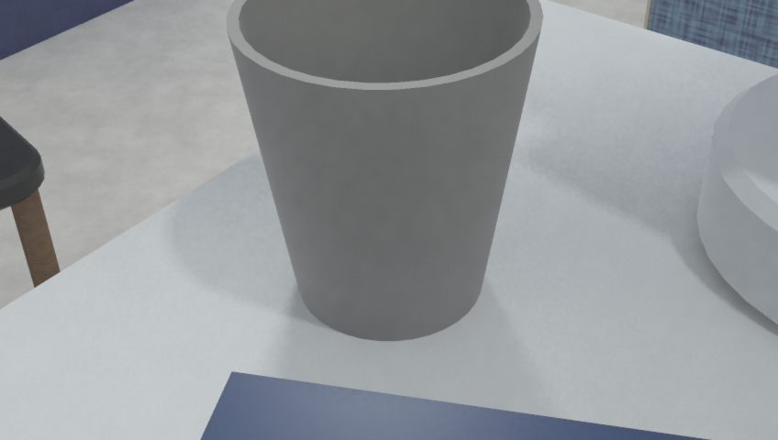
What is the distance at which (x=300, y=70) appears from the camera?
287mm

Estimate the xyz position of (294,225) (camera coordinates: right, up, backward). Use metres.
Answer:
(-0.024, -0.001, -0.267)

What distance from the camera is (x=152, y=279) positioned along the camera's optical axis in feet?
1.005

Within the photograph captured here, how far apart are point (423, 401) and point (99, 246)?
58.11 inches

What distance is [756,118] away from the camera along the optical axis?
0.306 meters

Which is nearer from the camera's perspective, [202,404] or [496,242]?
[202,404]

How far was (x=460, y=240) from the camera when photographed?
0.264 metres

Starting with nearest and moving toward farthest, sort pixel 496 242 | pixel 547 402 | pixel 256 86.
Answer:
pixel 256 86 → pixel 547 402 → pixel 496 242

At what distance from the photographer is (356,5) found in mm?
288

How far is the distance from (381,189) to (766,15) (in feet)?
1.344

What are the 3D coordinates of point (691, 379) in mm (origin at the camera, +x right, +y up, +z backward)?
(78, -41, -270)

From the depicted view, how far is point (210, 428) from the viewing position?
0.649ft

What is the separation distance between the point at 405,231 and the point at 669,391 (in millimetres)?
80

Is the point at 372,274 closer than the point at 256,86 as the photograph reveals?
No

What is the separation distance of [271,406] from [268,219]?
0.133 m

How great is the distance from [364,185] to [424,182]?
14 mm

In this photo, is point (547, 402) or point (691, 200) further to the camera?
point (691, 200)

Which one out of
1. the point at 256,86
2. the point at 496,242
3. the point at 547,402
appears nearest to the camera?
the point at 256,86

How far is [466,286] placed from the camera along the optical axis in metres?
0.281

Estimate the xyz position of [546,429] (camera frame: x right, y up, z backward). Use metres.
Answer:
(0.030, -0.039, -0.196)

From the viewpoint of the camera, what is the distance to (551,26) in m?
0.433

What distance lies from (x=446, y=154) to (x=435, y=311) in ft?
0.182

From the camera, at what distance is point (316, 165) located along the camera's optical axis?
244 mm
